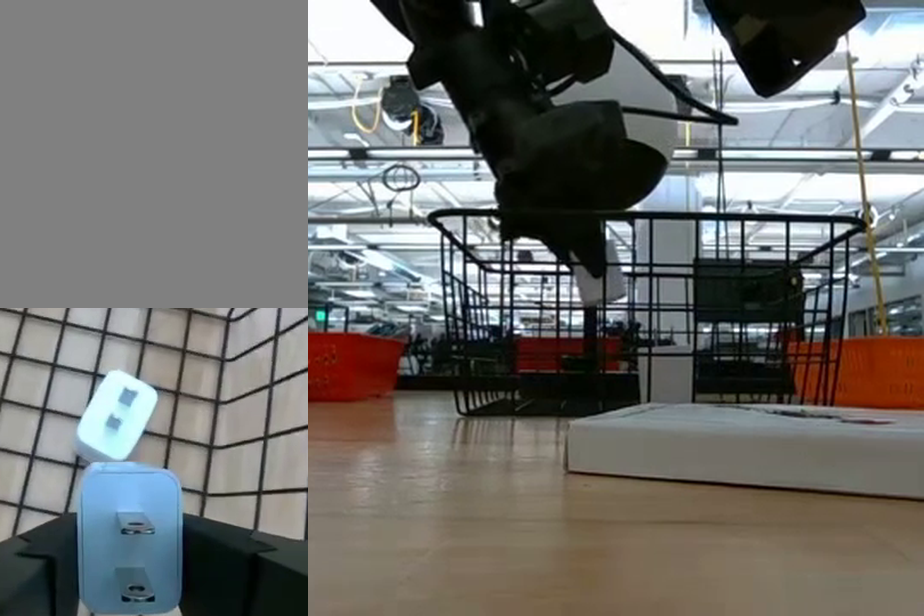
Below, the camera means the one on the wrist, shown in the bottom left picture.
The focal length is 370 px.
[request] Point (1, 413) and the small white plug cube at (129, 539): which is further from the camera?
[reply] point (1, 413)
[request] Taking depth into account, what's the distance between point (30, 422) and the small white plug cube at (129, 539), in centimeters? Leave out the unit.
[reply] 14.2
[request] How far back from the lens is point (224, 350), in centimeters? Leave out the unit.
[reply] 24.3
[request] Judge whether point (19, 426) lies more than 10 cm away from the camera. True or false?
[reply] true
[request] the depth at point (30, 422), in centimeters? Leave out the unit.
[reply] 20.6
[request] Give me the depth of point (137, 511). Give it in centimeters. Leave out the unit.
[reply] 8.7
